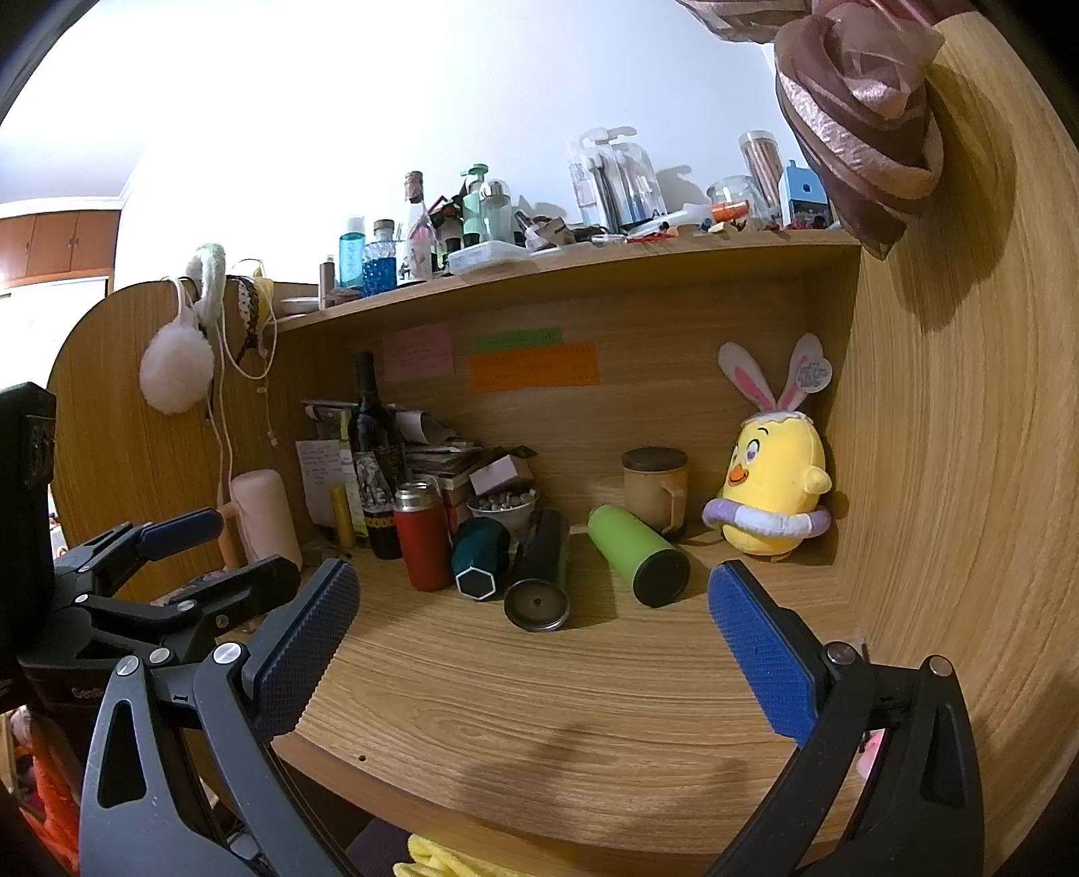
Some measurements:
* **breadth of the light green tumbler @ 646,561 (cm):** 6.1
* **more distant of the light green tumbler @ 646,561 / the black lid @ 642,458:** black lid
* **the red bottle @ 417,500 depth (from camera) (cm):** 45.7
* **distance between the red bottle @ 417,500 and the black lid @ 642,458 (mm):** 295
